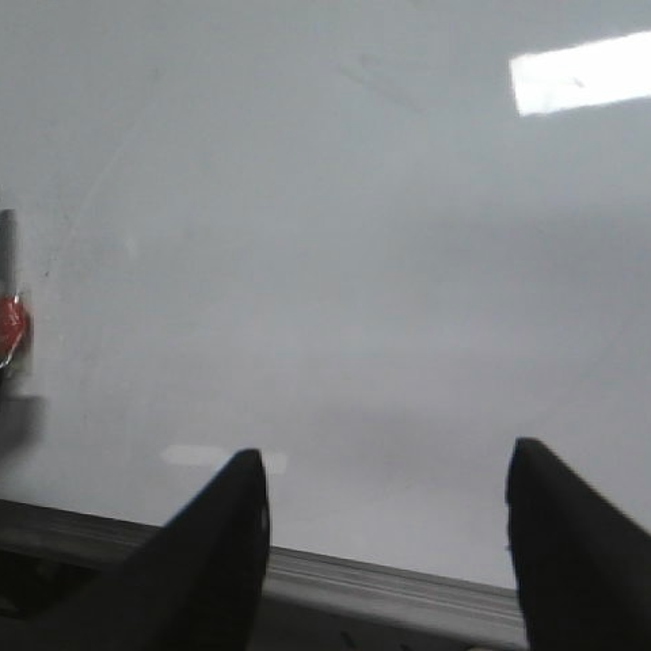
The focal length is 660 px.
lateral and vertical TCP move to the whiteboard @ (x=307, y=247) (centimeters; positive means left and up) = [3, 0]
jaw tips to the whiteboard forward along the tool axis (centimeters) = 15
